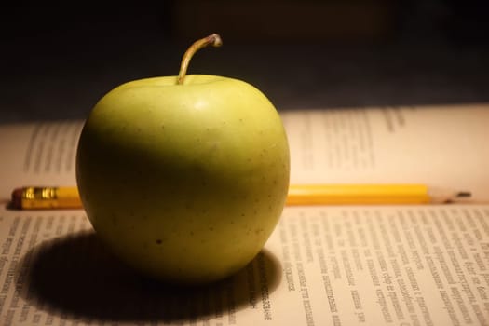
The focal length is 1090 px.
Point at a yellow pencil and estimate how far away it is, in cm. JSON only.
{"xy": [293, 196], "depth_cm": 44.1}
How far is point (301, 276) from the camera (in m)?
0.384
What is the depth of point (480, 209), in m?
0.432
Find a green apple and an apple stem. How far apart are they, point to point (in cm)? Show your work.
Green apple: pixel (184, 172), depth ≈ 34.7 cm
Apple stem: pixel (193, 50), depth ≈ 38.1 cm
Offset across the image ≈ 4.2 cm
Depth offset = 38.1 - 34.7 = 3.4 cm
Total distance = √(offset across the image² + depth offset²) = √(4.2² + 3.4²) = 5.4 cm
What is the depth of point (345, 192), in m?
0.440
